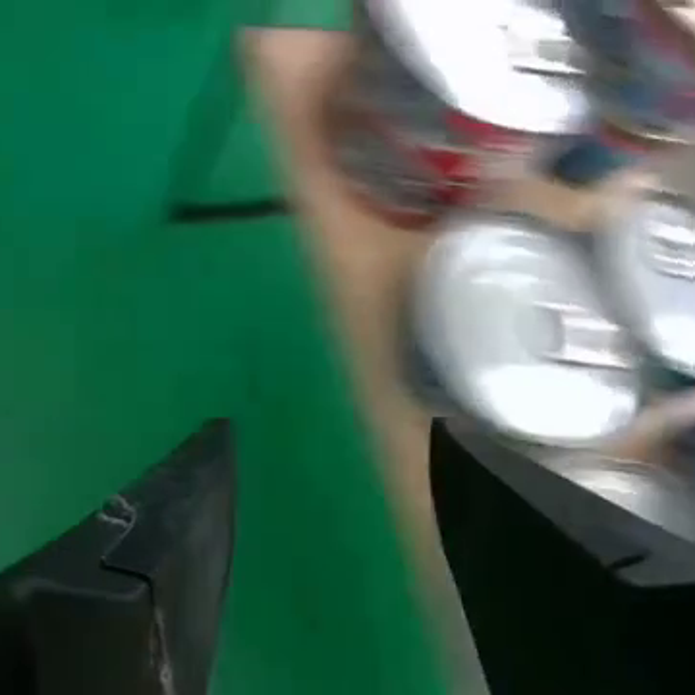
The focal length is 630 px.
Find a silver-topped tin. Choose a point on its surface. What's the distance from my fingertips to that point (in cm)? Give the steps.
Where the fingertips would meet: pixel (349, 450), depth ~ 10.9 cm
Silver-topped tin: pixel (520, 338), depth ~ 20.0 cm
Forward = object depth - fingertip depth = 20.0 - 10.9 = 9.1 cm
Right of the fingertips ~ 6.3 cm
Down from the fingertips ~ -2.0 cm
Total distance = sqrt(forward**2 + right**2 + down**2) = sqrt(9.1**2 + 6.3**2 + (-2.0)**2) = 11.2 cm
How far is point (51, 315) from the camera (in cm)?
33.2
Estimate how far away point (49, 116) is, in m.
0.37
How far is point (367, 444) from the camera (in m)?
0.37
